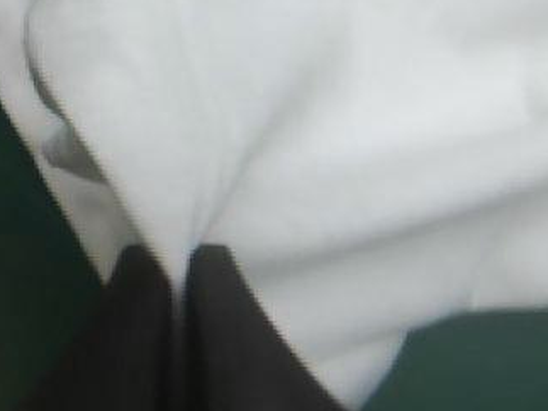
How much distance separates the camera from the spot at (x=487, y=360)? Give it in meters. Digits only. 0.254
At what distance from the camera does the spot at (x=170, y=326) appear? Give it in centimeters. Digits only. 10.3
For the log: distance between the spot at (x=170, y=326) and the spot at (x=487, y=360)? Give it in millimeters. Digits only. 170
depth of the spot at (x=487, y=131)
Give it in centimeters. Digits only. 22.9
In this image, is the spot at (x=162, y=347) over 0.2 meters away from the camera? No
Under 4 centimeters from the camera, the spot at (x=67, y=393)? No
